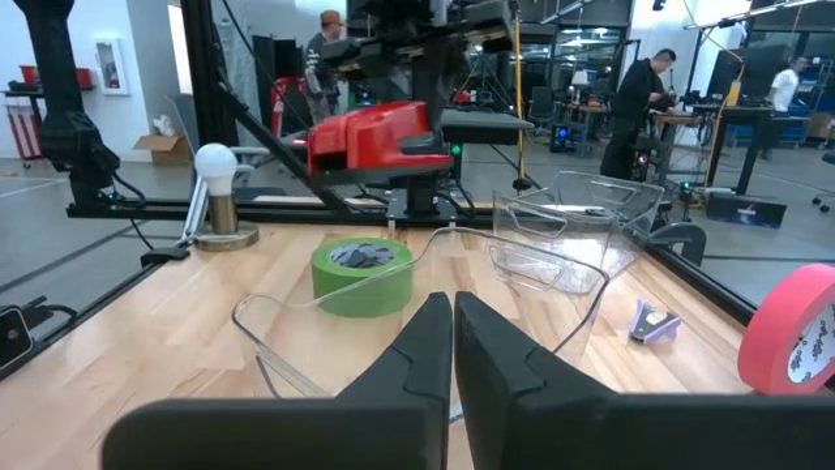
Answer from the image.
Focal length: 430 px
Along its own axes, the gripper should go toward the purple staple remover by 23.2 cm to the right and 18.9 cm down.
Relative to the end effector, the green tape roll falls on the left.
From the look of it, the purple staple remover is 43.6 cm from the camera.
